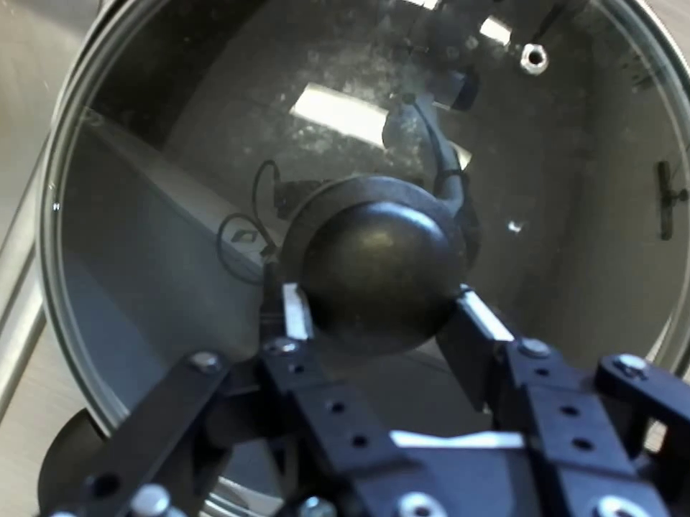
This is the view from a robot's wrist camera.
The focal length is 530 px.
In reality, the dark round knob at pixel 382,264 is 0.048 m wide.
